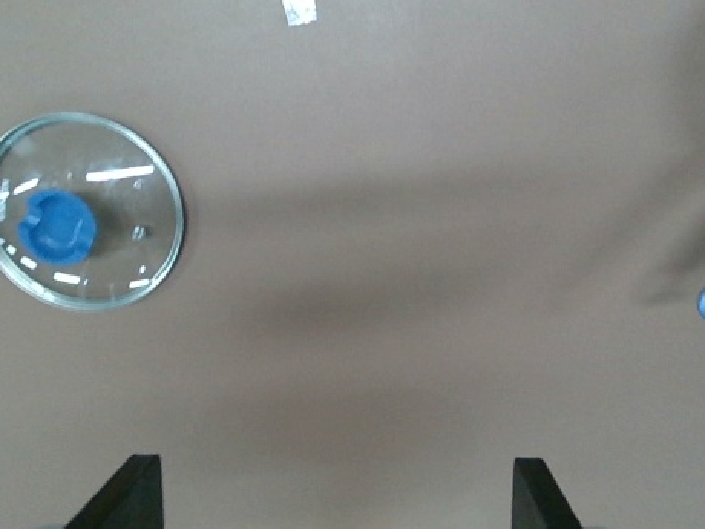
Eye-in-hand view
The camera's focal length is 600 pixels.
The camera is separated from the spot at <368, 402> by 570 mm.
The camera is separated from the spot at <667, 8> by 462 mm.
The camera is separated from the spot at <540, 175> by 504 mm.
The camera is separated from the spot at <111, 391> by 566 mm.
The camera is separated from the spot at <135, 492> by 137 mm.
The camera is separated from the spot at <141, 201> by 510 mm.
